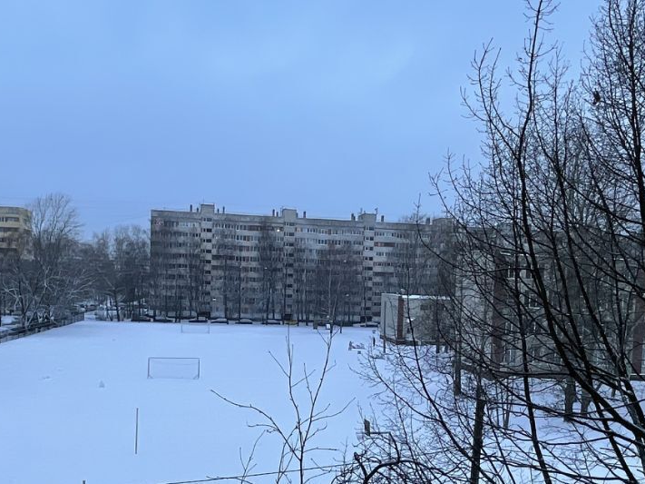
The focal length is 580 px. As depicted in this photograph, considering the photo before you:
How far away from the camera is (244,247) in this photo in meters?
47.4

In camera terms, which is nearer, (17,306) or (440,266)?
(440,266)

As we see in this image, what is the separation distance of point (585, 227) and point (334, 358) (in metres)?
22.9

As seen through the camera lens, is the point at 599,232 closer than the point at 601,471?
Yes

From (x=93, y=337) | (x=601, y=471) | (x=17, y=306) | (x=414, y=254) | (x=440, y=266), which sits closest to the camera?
(x=440, y=266)

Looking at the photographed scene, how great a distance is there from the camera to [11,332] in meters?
29.9

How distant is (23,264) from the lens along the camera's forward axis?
114 ft

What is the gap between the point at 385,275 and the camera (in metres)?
45.2

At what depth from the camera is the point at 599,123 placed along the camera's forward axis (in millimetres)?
2064

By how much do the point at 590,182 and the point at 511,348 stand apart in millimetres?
821

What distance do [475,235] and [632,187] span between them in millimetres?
635

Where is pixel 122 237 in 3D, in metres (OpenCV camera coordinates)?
(-15.43, -0.35, 45.59)

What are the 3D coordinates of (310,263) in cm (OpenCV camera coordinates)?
(-83, 162, 4303)

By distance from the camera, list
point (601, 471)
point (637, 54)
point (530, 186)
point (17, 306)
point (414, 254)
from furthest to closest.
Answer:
point (17, 306)
point (414, 254)
point (601, 471)
point (530, 186)
point (637, 54)

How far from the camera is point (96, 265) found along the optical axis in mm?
39058

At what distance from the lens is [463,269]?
94.5 inches

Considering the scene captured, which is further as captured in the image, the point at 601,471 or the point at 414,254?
the point at 414,254

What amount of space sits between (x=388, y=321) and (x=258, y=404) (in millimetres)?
11148

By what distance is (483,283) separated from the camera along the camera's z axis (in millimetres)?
2999

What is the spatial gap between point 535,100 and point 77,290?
3791 centimetres

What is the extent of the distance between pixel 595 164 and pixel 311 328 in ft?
120

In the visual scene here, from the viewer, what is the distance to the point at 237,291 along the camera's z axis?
43360 millimetres

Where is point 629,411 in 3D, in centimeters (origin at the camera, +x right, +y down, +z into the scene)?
(120, 66, 220)
